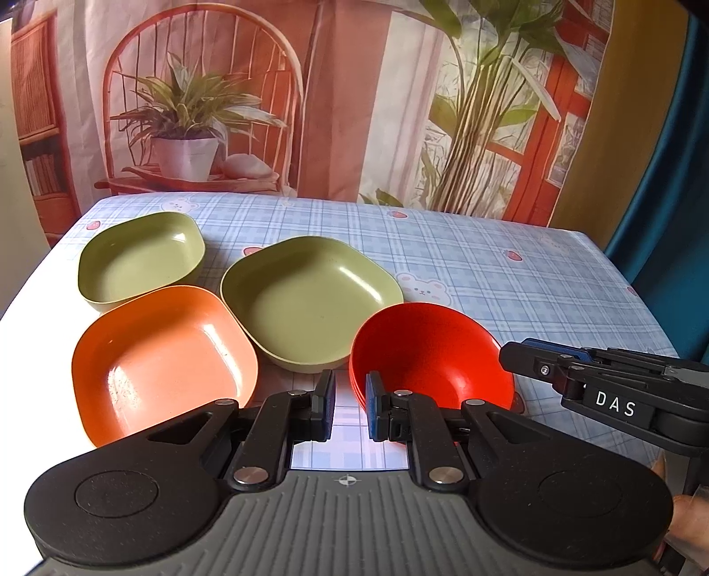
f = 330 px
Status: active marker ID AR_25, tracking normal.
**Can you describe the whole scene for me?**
A table with a checked cloth holds several colourful dishes, and a black gripper reaches in from the bottom of the view. Behind the table hangs a printed backdrop showing a chair and plants. Another dark device with lettering on it comes in from the right, with part of a hand below it.

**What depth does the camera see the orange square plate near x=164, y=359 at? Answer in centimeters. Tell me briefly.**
23.4 centimeters or so.

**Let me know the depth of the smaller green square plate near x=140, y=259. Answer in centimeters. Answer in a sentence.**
The camera is 31.7 centimeters from the smaller green square plate near x=140, y=259.

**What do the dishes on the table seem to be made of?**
Shiny plastic, by the look of it.

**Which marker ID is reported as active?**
AR_25

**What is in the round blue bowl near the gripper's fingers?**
The bowl is red, not blue, and it looks empty.

